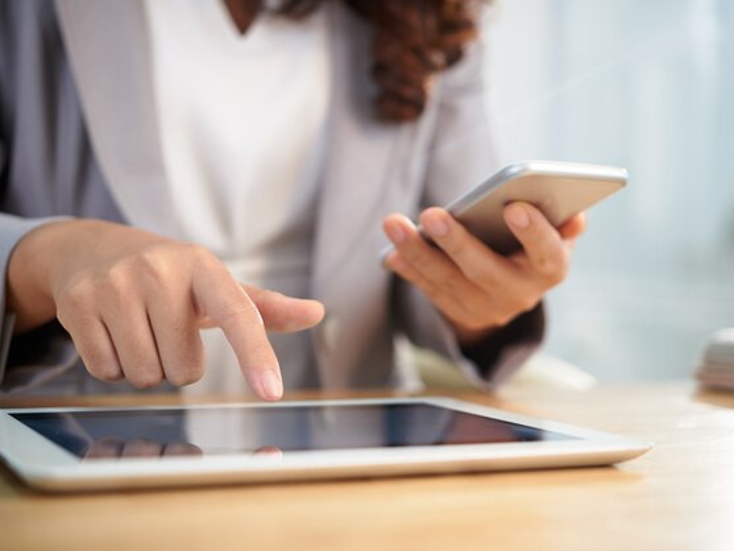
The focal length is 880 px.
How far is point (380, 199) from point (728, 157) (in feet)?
3.26

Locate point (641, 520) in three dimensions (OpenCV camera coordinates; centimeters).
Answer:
(9, 8, 28)

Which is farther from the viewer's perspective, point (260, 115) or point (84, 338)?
point (260, 115)

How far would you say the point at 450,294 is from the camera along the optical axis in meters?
0.67

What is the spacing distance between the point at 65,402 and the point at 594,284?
157cm

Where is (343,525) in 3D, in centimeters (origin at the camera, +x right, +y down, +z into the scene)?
(-1, 7, 26)

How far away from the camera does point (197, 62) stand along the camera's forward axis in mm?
847

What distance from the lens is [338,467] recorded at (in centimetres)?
31

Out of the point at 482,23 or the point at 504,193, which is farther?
the point at 482,23

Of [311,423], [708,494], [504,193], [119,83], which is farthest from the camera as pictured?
[119,83]

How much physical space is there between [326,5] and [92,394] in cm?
45

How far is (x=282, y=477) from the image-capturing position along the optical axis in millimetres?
306

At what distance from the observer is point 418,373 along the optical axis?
1108 mm

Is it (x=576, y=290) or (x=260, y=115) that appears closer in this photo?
(x=260, y=115)

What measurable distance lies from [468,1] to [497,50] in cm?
111

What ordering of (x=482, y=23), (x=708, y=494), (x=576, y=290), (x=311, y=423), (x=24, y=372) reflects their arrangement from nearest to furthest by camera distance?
(x=708, y=494) → (x=311, y=423) → (x=24, y=372) → (x=482, y=23) → (x=576, y=290)

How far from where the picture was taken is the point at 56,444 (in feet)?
1.08

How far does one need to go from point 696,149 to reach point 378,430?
57.8 inches

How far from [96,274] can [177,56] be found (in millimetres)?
464

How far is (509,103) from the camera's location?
2030 mm

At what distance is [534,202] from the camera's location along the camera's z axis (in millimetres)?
526

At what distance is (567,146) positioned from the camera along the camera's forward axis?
6.55ft

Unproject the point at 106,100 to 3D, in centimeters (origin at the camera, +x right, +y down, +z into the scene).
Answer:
(-22, -15, 75)
